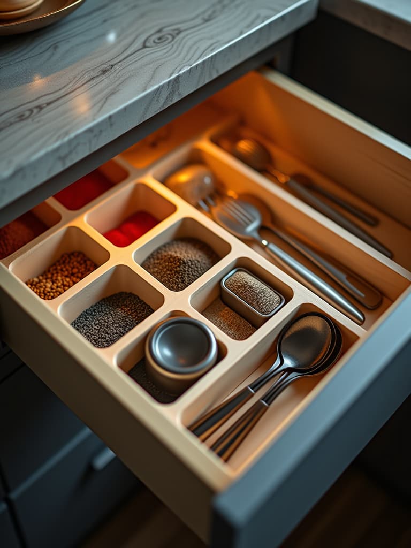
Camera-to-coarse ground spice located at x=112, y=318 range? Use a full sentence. In this image, the depth of the coarse ground spice located at x=112, y=318 is roughly 0.779 m.
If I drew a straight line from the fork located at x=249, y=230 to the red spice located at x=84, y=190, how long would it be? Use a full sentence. The fork located at x=249, y=230 and the red spice located at x=84, y=190 are 0.161 m apart.
